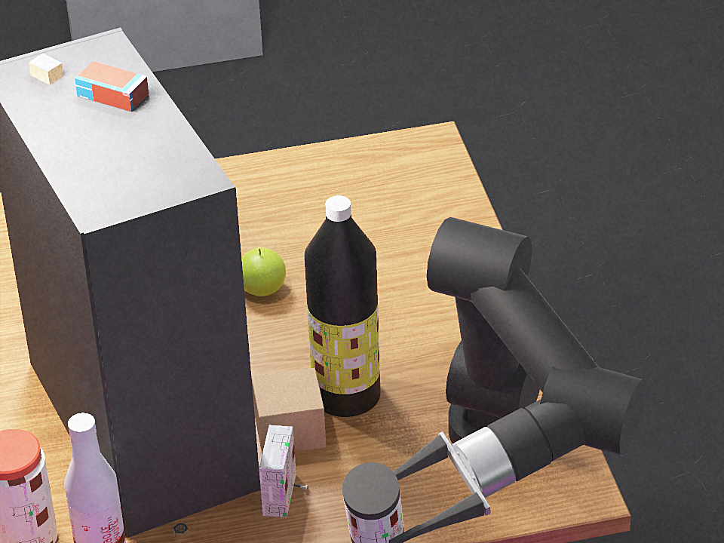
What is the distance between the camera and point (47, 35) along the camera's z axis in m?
4.72

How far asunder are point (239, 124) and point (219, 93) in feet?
0.40

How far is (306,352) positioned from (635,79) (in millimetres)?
1908

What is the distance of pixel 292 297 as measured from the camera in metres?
2.90

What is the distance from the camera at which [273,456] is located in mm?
2551

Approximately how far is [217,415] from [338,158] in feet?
2.36

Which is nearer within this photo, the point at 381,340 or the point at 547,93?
the point at 381,340

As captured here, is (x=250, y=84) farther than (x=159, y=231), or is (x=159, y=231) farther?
(x=250, y=84)

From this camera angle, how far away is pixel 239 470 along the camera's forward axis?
2.59m

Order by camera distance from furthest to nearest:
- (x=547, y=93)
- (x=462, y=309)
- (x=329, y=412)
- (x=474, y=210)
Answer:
(x=547, y=93) > (x=474, y=210) > (x=329, y=412) > (x=462, y=309)

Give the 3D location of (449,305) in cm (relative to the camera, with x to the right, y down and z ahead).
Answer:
(11.8, 4.6, 287.9)

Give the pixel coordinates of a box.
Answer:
[290, 406]

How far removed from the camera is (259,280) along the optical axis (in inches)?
112.81

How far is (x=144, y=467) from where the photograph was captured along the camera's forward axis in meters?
2.51

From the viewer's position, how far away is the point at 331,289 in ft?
8.48

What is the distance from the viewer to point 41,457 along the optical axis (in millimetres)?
2487

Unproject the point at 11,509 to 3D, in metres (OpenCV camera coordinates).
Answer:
(-0.407, 0.276, 2.480)

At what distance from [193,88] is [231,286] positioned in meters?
2.19
